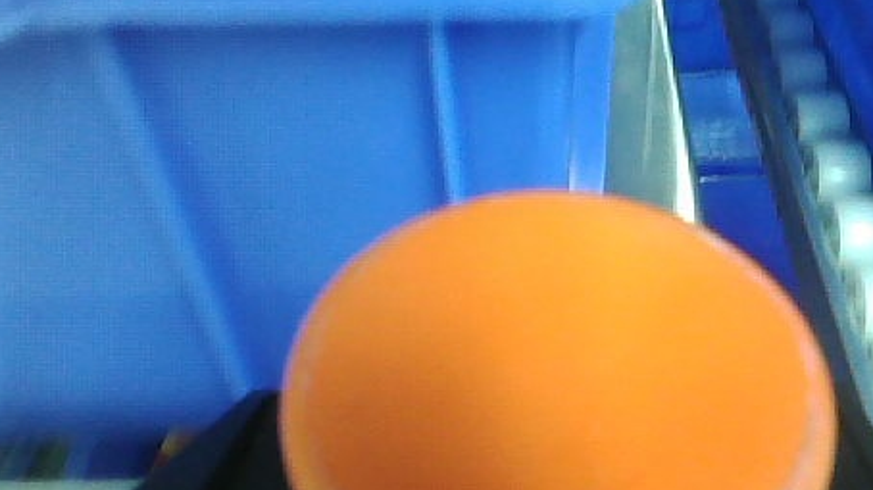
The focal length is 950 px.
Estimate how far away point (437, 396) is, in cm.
7.7
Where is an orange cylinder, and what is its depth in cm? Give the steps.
Pixel: (554, 396)
Opposite edges: (279, 436), (835, 436)
Span in the image = 835 − 279 = 556 px
True span ≈ 4.4 cm
Distance = focal length × true span / span in the image = 950 × 4.4 / 556 = 7.5 cm
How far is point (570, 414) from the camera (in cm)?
7.6
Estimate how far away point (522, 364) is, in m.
0.080
